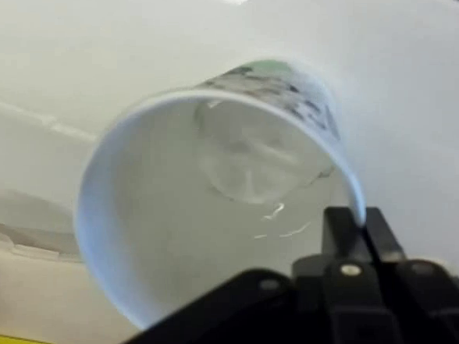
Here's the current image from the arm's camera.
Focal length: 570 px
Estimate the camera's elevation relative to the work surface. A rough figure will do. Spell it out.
twenty-five centimetres
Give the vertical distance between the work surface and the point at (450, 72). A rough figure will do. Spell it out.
zero centimetres
